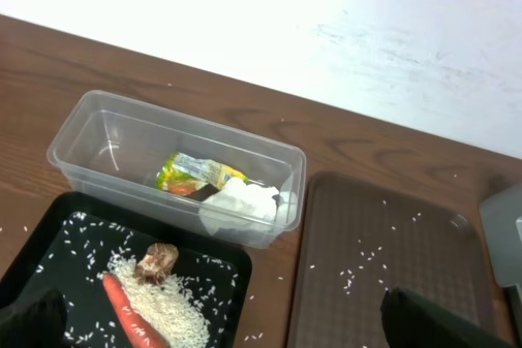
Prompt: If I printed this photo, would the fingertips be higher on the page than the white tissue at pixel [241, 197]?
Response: No.

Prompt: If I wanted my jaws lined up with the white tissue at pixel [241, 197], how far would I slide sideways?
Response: Right 21 millimetres.

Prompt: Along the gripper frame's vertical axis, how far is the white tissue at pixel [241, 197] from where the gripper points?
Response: Down 156 millimetres.

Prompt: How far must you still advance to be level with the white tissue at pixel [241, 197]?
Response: 358 millimetres.

